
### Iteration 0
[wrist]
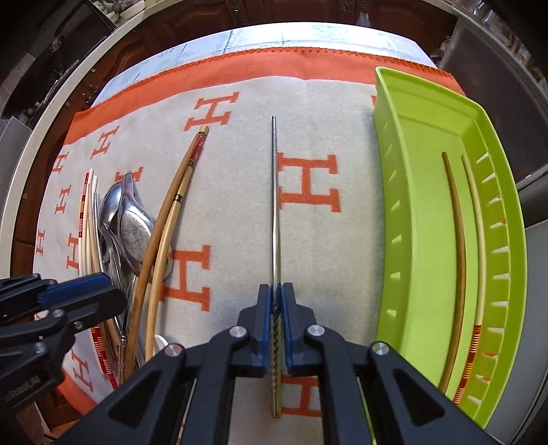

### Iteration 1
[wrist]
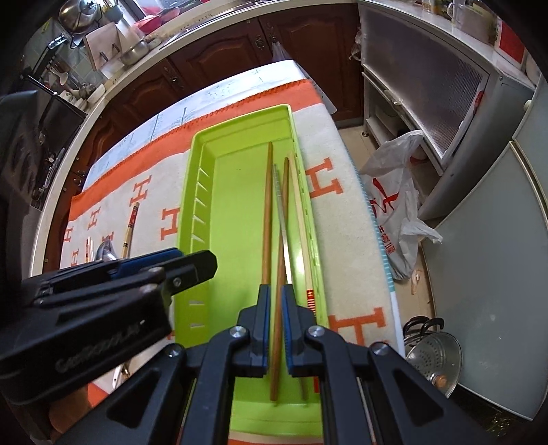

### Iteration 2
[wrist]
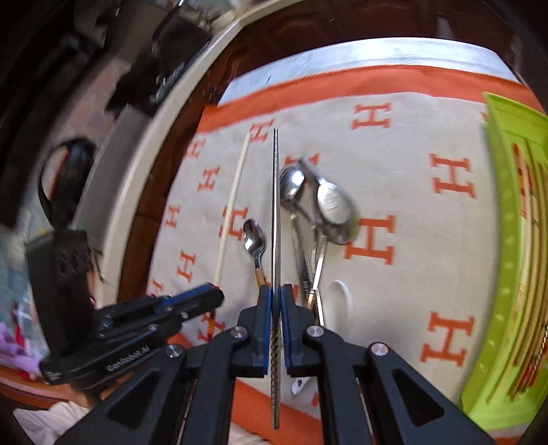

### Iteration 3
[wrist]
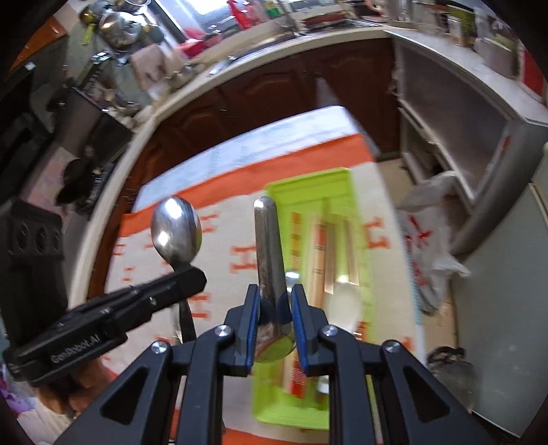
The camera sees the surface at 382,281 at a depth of 20 centimetres.
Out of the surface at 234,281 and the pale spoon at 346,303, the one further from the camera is the surface at 234,281.
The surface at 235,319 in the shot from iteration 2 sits 22 centimetres from the camera.
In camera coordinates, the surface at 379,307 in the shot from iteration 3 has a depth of 19 centimetres.
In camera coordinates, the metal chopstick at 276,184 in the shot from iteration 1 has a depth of 20 centimetres.
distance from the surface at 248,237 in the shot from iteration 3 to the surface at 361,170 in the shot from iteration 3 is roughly 19 centimetres
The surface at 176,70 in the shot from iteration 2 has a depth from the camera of 50 centimetres.
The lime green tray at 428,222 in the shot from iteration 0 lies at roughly 11 centimetres from the camera.
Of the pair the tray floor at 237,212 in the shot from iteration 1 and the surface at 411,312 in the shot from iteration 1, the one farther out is the surface at 411,312 in the shot from iteration 1.
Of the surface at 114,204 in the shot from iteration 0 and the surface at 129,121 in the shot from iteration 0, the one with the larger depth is the surface at 129,121 in the shot from iteration 0.
